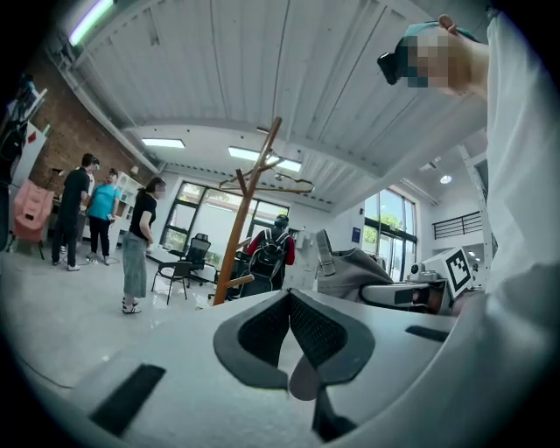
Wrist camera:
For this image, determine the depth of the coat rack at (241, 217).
It's roughly 0.41 m from the lens.
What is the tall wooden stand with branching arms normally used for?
Hanging coats and hats
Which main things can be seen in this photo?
The photo shows several people, a wooden coat rack, chairs, a backpack, windows, ceiling lights and a dark gripper.
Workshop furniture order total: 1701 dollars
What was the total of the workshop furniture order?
The workshop furniture order came to 1701 dollars.
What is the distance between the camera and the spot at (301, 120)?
Looks like 1.59 m.
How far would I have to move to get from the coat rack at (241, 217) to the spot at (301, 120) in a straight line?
Looks like 1.92 m.
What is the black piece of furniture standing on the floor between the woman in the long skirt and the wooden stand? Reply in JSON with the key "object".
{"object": "chair"}
